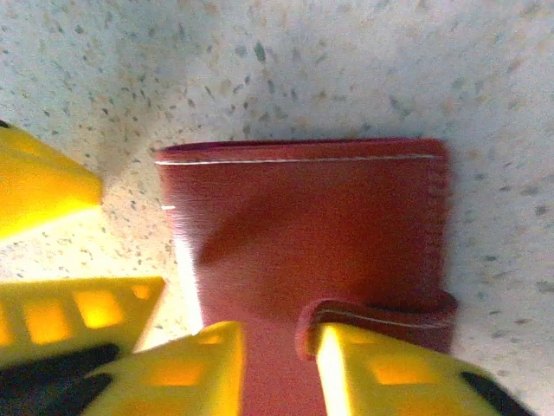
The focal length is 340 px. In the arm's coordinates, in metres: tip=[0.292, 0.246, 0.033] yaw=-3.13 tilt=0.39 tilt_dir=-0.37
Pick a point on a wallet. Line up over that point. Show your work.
Wallet: pixel (299, 234)
Spot straight below the gripper: (291, 322)
Offset right in the image ≈ 0.001 m
Offset up in the image ≈ 0.028 m
Image right, in the arm's axes = (cos(yaw), sin(yaw)) = (cos(-3.13), sin(-3.13)) = (-1.000, -0.012)
Image up, in the arm's axes = (-sin(yaw), cos(yaw)) = (0.012, -1.000)
Move = offset right · image right + offset up · image up = 0.001 · (-1.000, -0.012) + 0.028 · (0.012, -1.000) = (-0.001, -0.028) m
New position = tip + move = (0.292, 0.246) + (-0.001, -0.028) = (0.291, 0.218) m
Distance to move = √((-0.001)² + (-0.028)²) = 0.028 m
Lined up before moving (within 0.02 m)? 0.028 ≥ 0.02, so no
